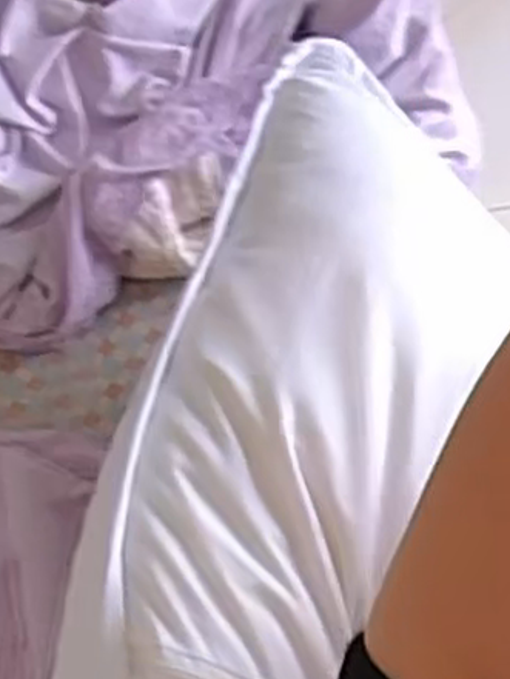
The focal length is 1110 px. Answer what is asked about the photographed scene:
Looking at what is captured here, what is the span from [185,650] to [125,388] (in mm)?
343

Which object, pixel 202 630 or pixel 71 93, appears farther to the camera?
pixel 71 93

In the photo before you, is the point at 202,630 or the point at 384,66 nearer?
the point at 202,630

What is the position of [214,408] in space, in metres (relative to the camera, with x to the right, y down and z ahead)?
(-0.018, 0.032, 0.517)

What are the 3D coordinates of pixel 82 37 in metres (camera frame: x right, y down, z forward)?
(-0.118, -0.207, 0.796)

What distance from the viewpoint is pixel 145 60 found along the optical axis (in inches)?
32.15

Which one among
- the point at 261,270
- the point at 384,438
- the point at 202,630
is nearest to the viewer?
the point at 202,630

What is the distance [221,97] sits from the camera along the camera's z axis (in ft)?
2.617

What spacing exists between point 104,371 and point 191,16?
264 mm

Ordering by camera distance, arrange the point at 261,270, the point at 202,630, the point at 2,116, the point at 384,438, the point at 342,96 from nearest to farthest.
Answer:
the point at 202,630, the point at 384,438, the point at 261,270, the point at 342,96, the point at 2,116

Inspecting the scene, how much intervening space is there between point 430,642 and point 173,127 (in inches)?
20.24

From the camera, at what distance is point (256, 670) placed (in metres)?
0.448

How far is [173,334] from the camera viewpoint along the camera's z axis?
21.37 inches

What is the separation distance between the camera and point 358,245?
54.6cm

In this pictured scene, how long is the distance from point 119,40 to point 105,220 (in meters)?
0.135

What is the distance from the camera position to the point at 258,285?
1.796 feet

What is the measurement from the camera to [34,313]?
0.767 m

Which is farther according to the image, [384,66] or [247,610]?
[384,66]

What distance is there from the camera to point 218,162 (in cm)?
77.6

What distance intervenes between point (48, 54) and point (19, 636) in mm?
422

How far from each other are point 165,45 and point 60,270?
185 millimetres

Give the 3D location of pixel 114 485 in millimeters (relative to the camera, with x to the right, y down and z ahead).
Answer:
(-64, 67, 510)

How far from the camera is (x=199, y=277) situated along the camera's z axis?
1.891 feet
